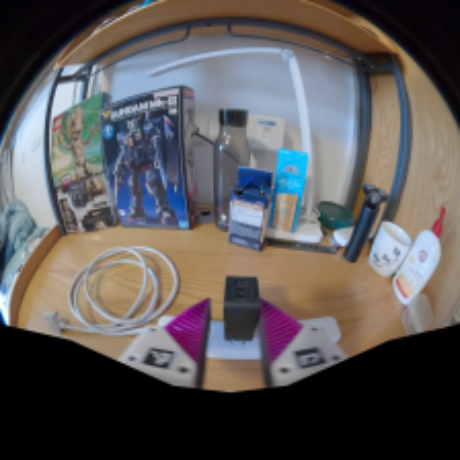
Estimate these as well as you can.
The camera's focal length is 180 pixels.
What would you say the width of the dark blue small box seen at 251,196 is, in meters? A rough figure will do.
0.06
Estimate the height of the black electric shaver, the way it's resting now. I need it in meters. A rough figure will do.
0.16
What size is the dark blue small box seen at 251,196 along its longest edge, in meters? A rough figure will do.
0.15
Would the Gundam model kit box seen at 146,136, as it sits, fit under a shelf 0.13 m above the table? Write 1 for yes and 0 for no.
0
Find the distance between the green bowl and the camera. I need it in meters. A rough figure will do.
0.40
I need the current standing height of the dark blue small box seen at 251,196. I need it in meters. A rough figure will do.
0.14
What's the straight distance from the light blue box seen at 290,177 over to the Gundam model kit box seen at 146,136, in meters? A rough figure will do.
0.27
